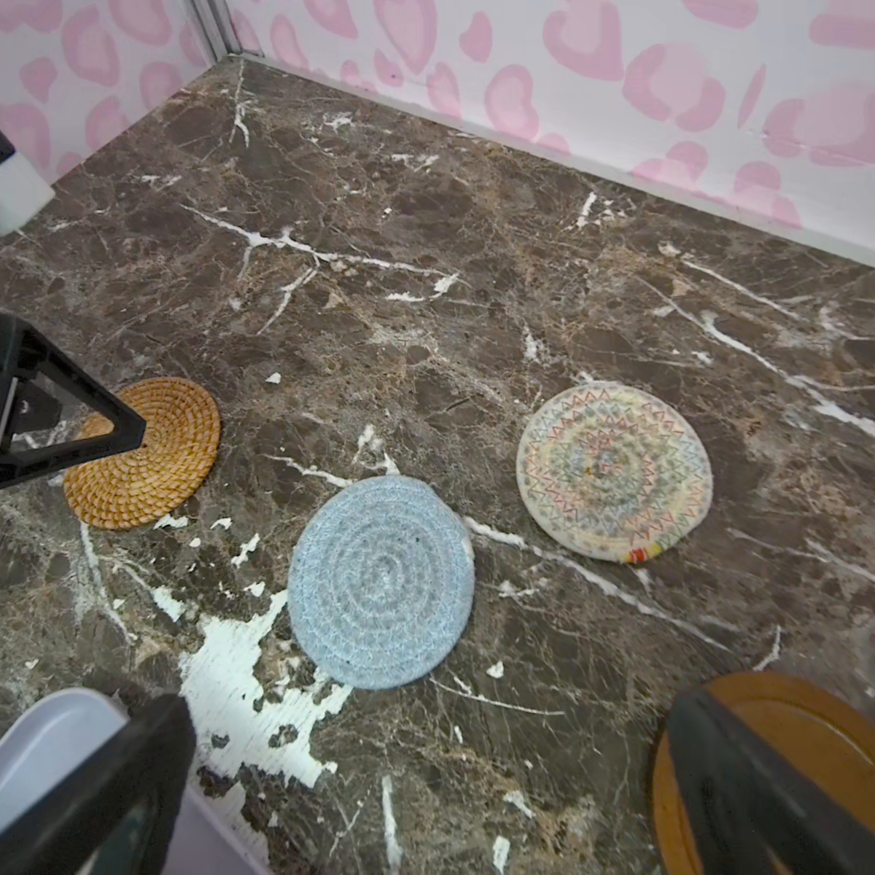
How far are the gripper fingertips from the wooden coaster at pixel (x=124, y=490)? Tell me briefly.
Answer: The gap is 29.5 centimetres.
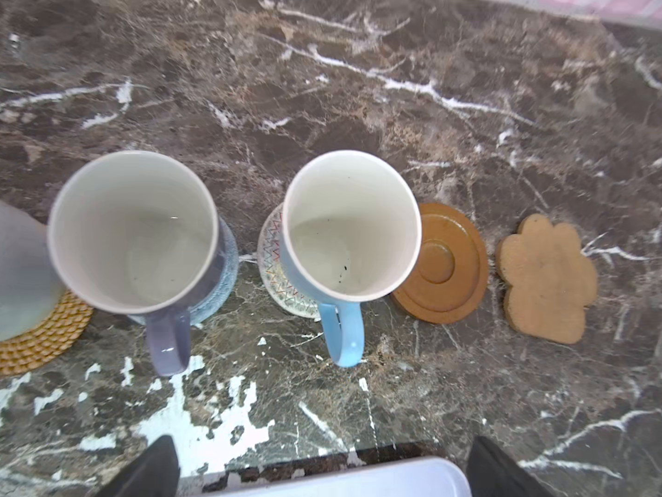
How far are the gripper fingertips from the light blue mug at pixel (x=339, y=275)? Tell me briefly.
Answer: The gap is 19.2 centimetres.
